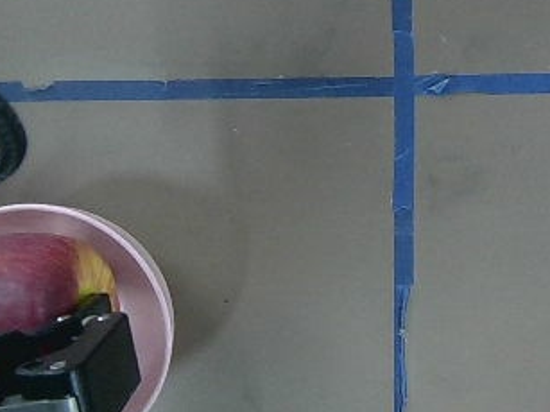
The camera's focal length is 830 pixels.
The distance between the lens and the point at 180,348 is 44.0 cm.
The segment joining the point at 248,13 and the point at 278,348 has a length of 17.0 cm.
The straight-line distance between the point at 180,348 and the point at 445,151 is 17.0 cm.
